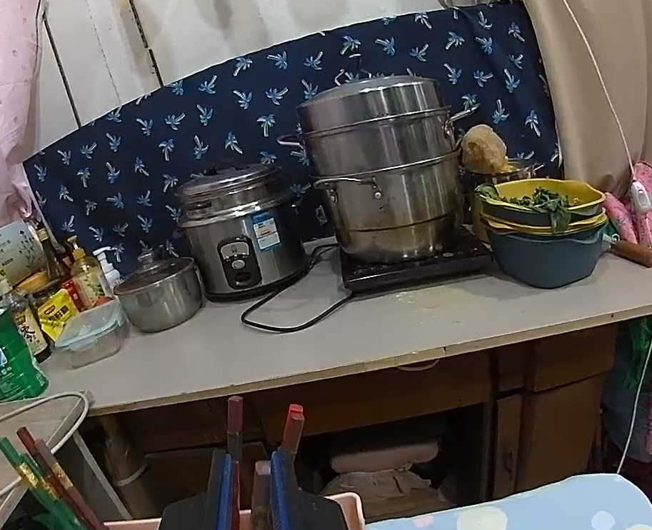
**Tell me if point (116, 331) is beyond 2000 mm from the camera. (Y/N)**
N

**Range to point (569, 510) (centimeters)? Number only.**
32

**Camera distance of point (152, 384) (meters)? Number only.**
0.66

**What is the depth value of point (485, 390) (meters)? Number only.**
0.75

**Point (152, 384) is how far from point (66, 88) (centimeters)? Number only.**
101

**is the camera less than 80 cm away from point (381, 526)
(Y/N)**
Y

